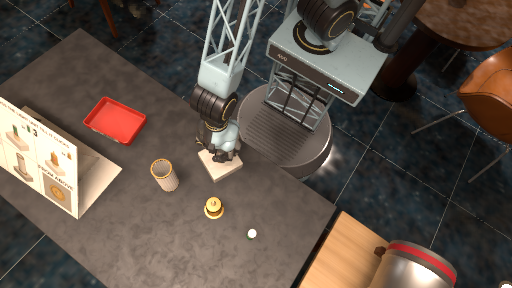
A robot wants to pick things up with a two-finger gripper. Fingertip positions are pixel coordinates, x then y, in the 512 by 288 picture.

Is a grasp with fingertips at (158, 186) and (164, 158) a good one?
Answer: Yes

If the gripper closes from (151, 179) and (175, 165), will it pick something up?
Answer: Yes

